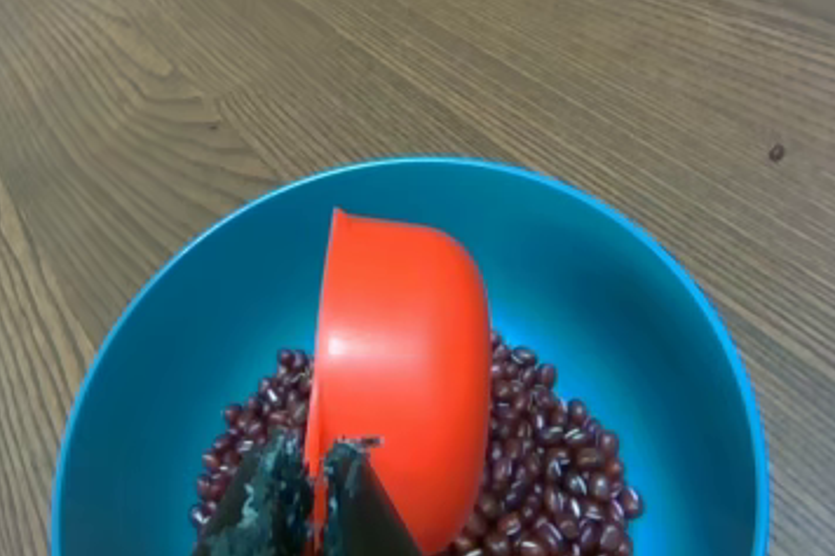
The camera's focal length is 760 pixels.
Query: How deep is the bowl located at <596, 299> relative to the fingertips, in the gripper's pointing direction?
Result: Close to 115 mm.
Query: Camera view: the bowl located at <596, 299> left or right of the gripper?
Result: Right!
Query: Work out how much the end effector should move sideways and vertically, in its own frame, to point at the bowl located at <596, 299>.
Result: It's 76 mm to the right and 42 mm down in the gripper's frame.
